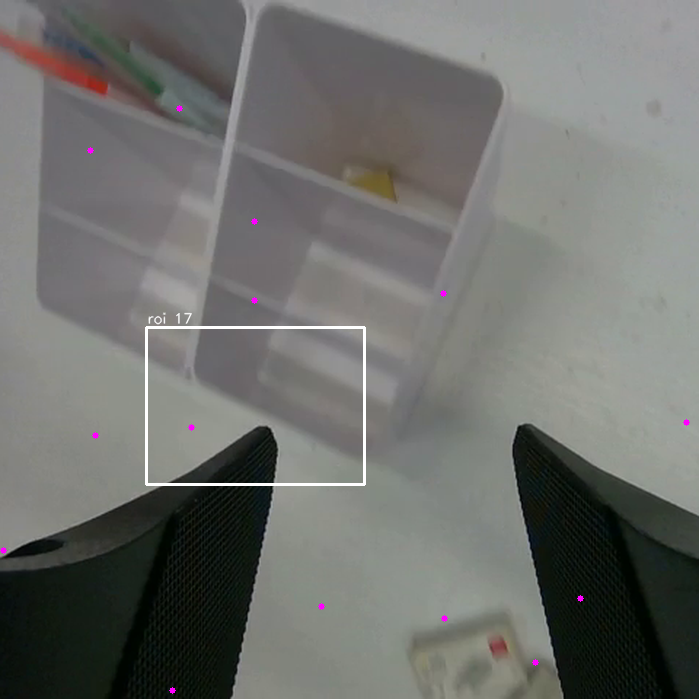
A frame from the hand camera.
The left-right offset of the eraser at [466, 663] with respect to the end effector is 3.5 cm right.
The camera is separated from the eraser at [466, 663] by 28.4 cm.
